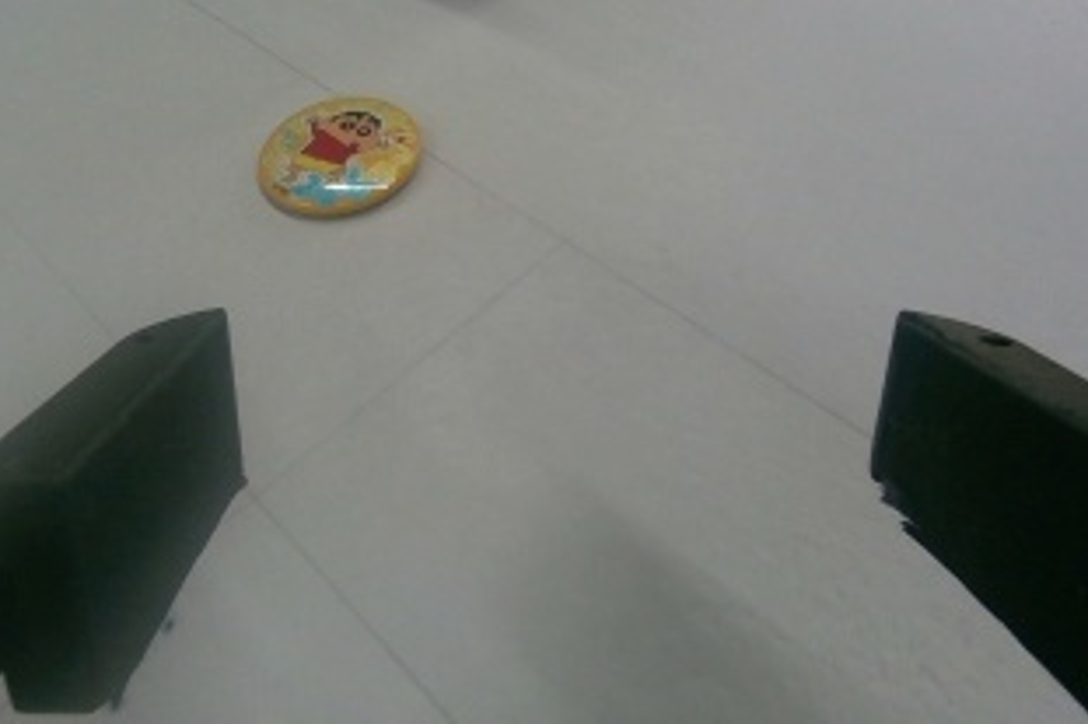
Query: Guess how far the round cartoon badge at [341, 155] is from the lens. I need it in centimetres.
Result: 20.0 centimetres from the camera.
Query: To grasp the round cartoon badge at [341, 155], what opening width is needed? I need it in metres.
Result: My estimate is 0.042 metres.
